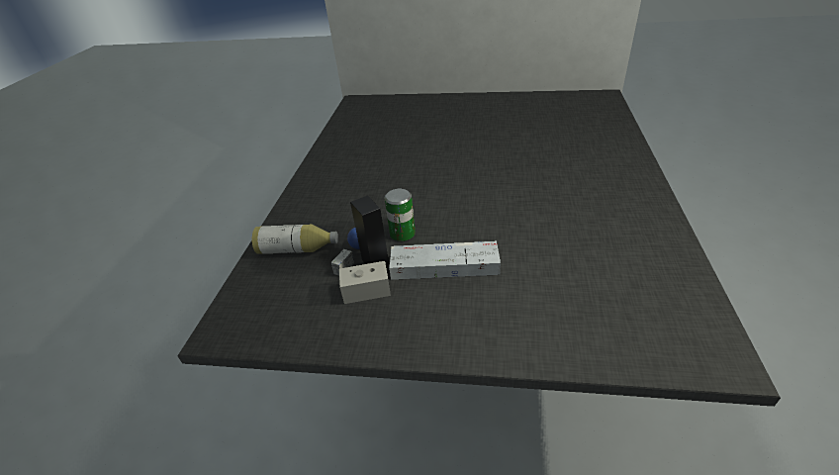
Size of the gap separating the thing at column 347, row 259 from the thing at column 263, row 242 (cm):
4 centimetres
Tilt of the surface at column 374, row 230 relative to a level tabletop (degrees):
90 deg
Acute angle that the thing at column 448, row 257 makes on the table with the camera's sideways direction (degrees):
1 deg
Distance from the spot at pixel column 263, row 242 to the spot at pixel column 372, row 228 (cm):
30 centimetres
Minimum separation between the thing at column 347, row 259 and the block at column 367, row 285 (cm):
3 centimetres
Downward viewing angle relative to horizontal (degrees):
39 deg
